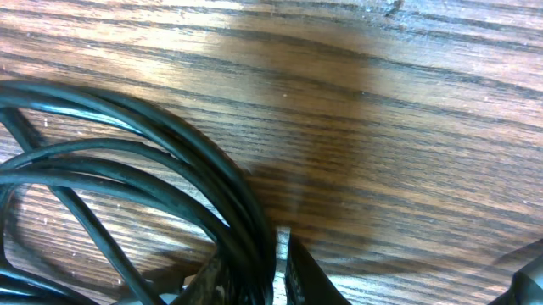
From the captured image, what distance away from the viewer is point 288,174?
0.088 m

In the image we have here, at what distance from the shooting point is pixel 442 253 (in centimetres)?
8.8

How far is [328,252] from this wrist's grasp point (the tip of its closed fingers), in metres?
0.021

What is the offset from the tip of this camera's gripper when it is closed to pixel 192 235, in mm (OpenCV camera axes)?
(-28, -3, 7)

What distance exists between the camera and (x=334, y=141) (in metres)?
0.082

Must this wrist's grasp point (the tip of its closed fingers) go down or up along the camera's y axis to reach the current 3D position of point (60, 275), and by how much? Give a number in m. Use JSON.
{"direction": "down", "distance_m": 0.020}

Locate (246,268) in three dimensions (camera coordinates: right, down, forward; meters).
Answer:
(-0.007, 0.039, 0.091)

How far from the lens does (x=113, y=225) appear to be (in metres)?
0.106

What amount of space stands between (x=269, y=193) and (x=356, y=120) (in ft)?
0.118

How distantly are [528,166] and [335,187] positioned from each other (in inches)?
2.07

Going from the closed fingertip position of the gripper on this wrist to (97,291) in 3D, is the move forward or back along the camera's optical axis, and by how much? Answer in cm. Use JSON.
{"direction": "forward", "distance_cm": 2.4}

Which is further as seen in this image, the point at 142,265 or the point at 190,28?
the point at 142,265

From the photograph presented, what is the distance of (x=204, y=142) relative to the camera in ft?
0.287

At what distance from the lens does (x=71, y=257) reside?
0.376ft

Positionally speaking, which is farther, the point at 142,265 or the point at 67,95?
the point at 142,265

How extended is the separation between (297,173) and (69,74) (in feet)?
0.267

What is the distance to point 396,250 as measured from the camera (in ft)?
0.296

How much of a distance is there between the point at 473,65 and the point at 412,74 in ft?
0.048

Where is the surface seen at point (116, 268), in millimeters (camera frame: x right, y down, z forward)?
(-60, 46, 107)

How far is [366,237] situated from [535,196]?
0.159 ft

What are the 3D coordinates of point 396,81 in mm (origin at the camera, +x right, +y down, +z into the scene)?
(35, -19, 75)

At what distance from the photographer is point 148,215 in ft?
0.334

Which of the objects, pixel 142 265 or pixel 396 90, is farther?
pixel 142 265

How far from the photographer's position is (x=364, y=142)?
0.266ft

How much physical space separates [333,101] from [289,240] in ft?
0.160
